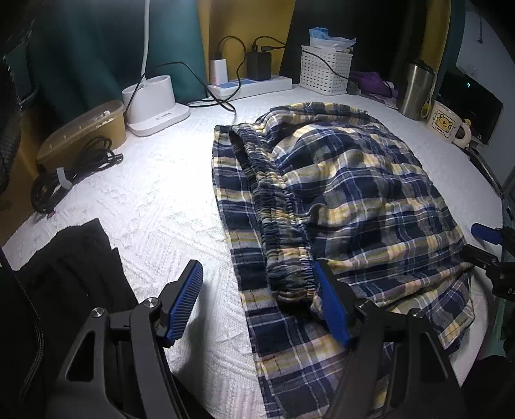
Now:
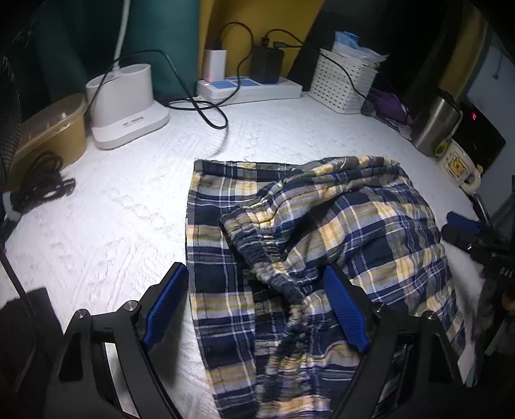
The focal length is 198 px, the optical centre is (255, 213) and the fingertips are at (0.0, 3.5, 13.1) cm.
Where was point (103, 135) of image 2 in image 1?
[140, 127]
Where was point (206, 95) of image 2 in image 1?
[216, 95]
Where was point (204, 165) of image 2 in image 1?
[221, 128]
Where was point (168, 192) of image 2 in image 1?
[197, 150]
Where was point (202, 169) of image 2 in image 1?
[220, 130]
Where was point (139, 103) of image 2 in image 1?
[166, 103]
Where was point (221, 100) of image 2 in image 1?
[228, 96]
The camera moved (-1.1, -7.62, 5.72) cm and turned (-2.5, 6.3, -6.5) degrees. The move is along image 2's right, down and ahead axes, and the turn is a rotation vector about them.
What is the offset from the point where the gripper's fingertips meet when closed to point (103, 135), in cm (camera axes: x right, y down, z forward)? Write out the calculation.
Match in image 1: (140, 127)
Lens distortion: too large to triangulate
Depth ≈ 16.9 cm
Right of the camera ≈ -18.1 cm
Down from the camera ≈ -9.2 cm
Offset = (right, down, depth) - fingertips = (-18.1, -9.2, 16.9) - (0.0, 3.5, 13.1) = (-18.1, -12.7, 3.8) cm
Is that point where the fingertips would close? no
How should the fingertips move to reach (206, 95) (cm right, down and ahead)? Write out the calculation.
Match in image 1: (216, 95)
Lens distortion: too large to triangulate
Depth ≈ 25.5 cm
Right of the camera ≈ -7.4 cm
Down from the camera ≈ -17.8 cm
Offset = (right, down, depth) - fingertips = (-7.4, -17.8, 25.5) - (0.0, 3.5, 13.1) = (-7.4, -21.3, 12.4) cm
Is that point where the fingertips would close? no
